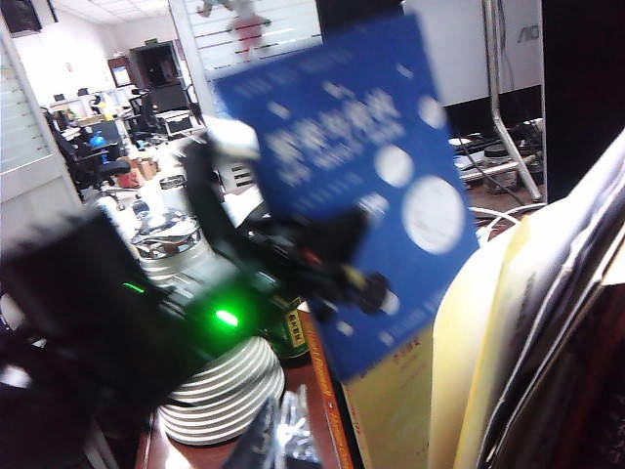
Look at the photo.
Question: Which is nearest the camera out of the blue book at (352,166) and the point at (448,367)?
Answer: The point at (448,367)

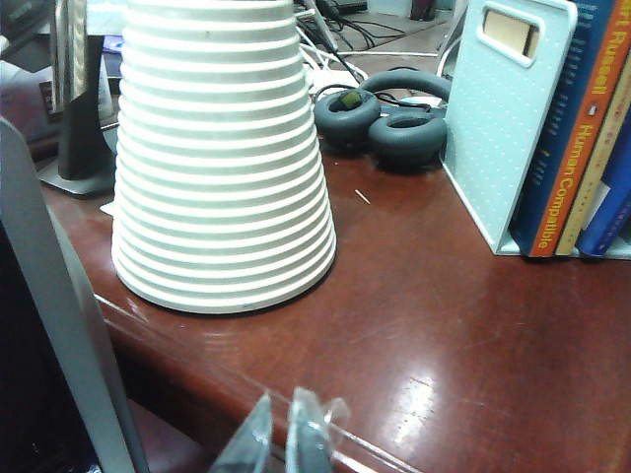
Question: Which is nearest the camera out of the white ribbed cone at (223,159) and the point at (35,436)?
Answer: The point at (35,436)

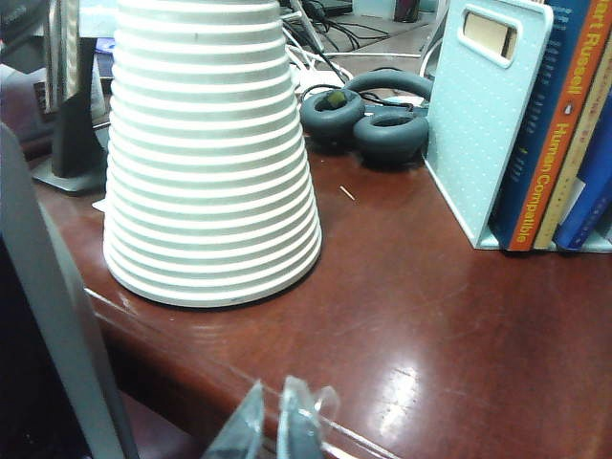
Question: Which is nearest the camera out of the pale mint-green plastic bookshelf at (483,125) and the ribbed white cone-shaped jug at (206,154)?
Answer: The ribbed white cone-shaped jug

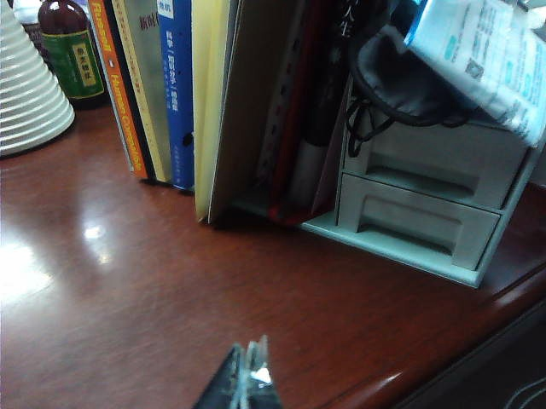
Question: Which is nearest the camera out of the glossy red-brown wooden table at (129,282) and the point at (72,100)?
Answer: The glossy red-brown wooden table at (129,282)

